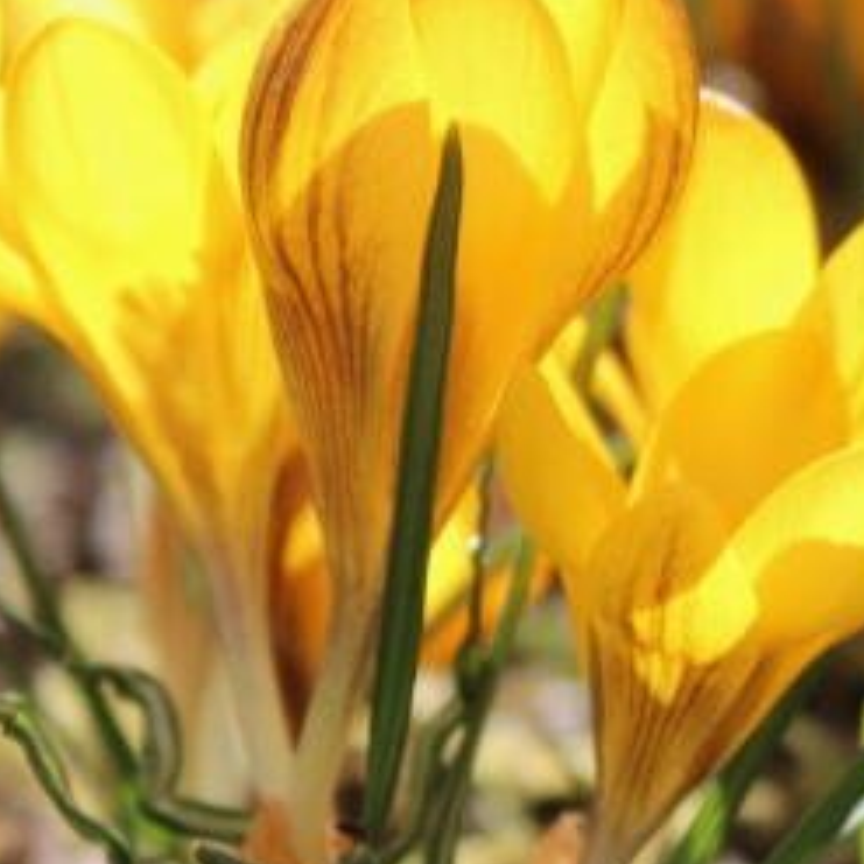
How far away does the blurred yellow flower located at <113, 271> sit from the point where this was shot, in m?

Approximately 0.278m.

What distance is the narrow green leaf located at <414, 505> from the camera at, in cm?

It's roughly 27.5cm from the lens.

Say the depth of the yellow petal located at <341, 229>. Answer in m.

I'd estimate 0.264m.

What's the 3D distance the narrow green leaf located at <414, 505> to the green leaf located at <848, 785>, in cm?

My estimate is 4.3cm.

